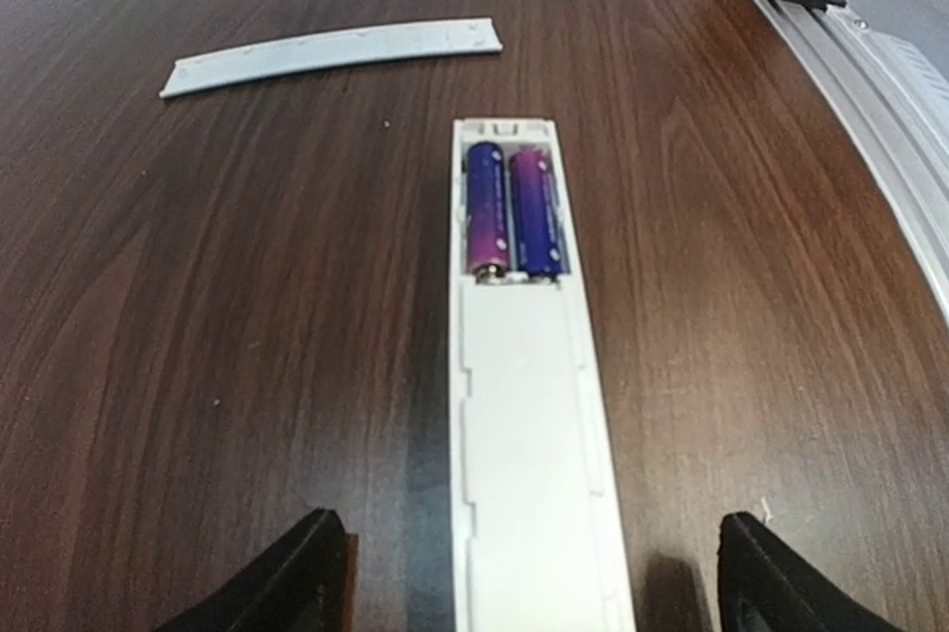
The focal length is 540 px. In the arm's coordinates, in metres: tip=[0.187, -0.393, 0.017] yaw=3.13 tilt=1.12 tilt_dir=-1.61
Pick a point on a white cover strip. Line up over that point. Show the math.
White cover strip: pixel (436, 37)
Spot straight below the gripper: (531, 545)
Offset right in the image ≈ -0.043 m
Offset up in the image ≈ 0.198 m
Image right, in the arm's axes = (cos(yaw), sin(yaw)) = (cos(3.13), sin(3.13)) = (-1.000, 0.012)
Image up, in the arm's axes = (-sin(yaw), cos(yaw)) = (-0.012, -1.000)
Move = offset right × image right + offset up × image up = -0.043 × (-1.000, 0.012) + 0.198 × (-0.012, -1.000) = (0.041, -0.199) m
Target = tip + move = (0.187, -0.393) + (0.041, -0.199) = (0.228, -0.592) m
Length of the move = √(0.041² + (-0.199)²) = 0.203 m
Already lined up (within 0.02 m)? 0.203 ≥ 0.02, so no
